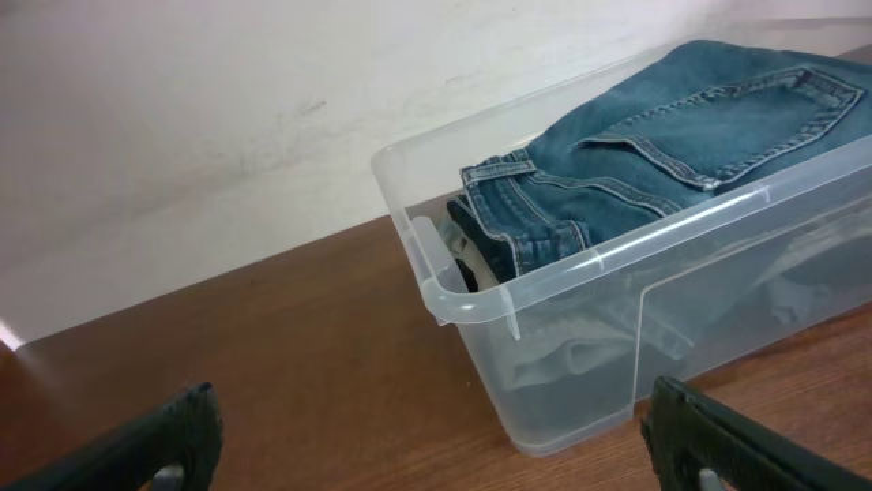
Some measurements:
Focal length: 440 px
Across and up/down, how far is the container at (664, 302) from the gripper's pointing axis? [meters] Right 0.116 meters and down 0.052 meters.
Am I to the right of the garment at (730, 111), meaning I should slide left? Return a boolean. False
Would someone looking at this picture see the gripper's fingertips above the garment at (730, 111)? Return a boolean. False.
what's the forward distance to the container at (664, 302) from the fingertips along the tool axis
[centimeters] 11.9 centimeters.
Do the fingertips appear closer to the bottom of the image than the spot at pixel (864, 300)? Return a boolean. True.
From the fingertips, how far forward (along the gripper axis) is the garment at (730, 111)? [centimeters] 26.3 centimeters.
